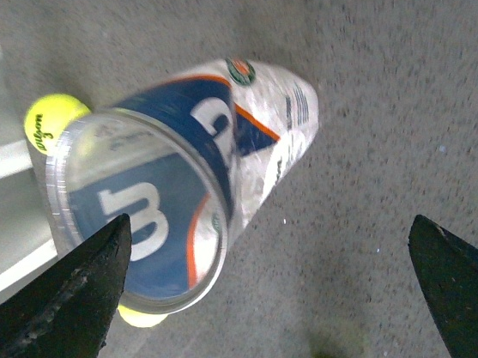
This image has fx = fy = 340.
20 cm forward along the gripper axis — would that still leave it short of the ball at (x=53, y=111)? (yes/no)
yes

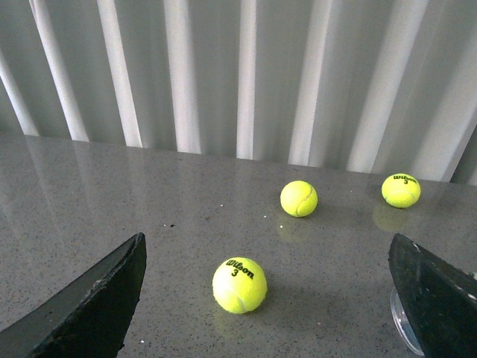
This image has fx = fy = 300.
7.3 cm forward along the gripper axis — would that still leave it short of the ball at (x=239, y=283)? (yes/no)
yes

